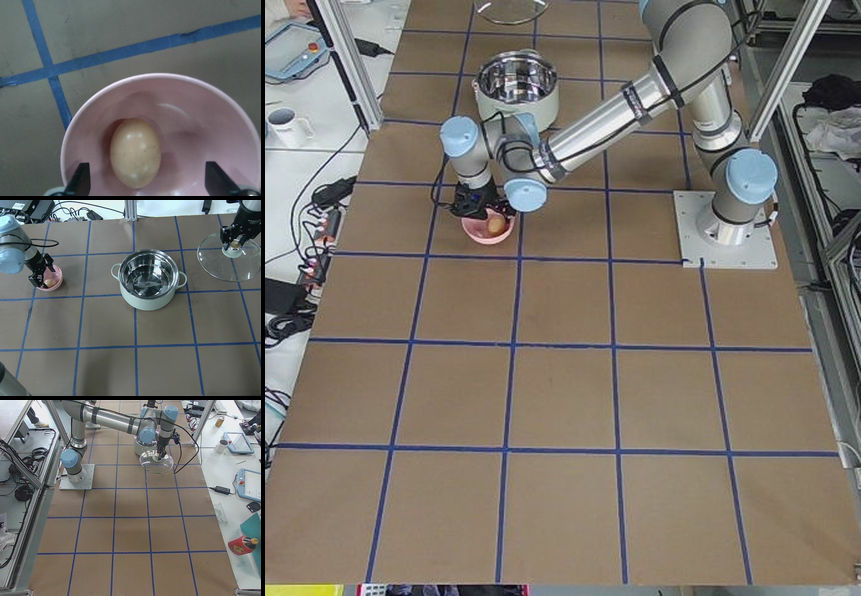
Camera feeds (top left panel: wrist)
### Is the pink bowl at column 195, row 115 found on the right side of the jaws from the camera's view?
Yes

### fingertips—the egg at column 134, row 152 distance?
0.9 inches

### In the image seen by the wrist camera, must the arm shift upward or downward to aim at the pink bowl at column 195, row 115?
Up

